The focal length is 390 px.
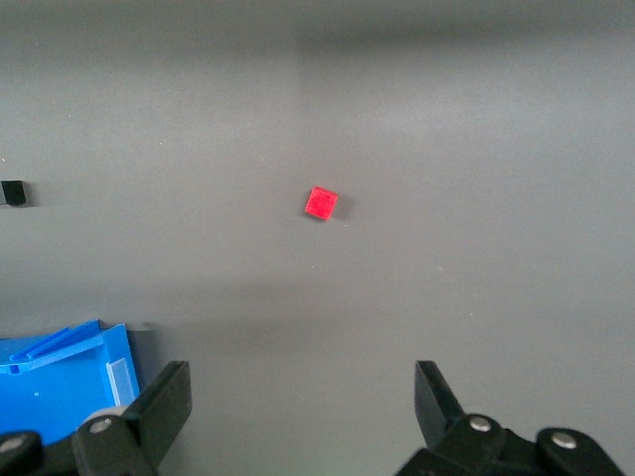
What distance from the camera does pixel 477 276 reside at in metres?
0.565

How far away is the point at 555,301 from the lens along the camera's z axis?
1.847 feet

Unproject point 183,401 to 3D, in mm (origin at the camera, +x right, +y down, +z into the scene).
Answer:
(-52, 61, 145)

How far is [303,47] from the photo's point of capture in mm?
525

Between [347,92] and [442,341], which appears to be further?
[442,341]

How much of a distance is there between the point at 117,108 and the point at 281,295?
0.368 meters

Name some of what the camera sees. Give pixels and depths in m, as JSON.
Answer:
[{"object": "black cube", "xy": [12, 192], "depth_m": 0.586}, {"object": "red cube", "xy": [320, 202], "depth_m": 0.547}]

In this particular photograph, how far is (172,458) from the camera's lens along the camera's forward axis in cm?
66.7

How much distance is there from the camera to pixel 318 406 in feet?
2.051

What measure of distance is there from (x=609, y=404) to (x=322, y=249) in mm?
502

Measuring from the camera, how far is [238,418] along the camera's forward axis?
642mm

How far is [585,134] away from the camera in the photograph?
517 mm

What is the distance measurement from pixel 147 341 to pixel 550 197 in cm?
65.5

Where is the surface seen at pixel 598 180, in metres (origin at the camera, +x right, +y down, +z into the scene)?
(0.386, -0.081, 0.527)

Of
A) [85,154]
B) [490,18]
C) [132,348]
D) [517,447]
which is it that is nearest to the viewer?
[517,447]

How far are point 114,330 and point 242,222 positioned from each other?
258 millimetres

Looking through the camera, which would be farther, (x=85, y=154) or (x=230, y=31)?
(x=85, y=154)

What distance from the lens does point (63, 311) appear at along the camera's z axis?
62.9 centimetres
